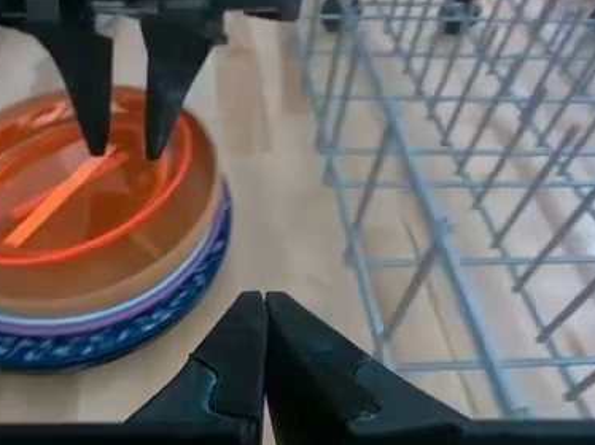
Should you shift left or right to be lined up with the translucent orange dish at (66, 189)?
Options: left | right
left
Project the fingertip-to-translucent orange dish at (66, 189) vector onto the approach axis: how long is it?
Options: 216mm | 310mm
216mm
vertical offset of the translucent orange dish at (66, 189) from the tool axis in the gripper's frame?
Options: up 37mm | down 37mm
down 37mm
